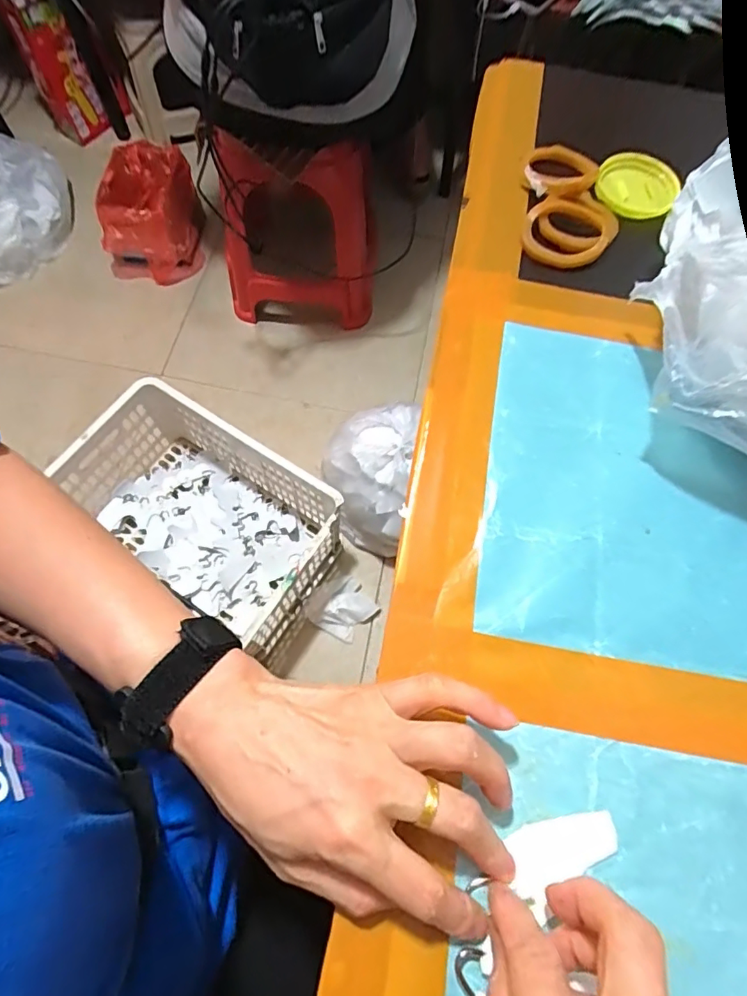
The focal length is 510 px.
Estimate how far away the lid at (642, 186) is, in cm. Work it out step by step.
Opposite edges: (594, 186), (680, 186)
Actual size ≈ 7.2 cm
Apparent size = 680 - 594 = 86 px
Depth = focal length * actual size / apparent size = 510 * 7.2 / 86 = 42.7 cm
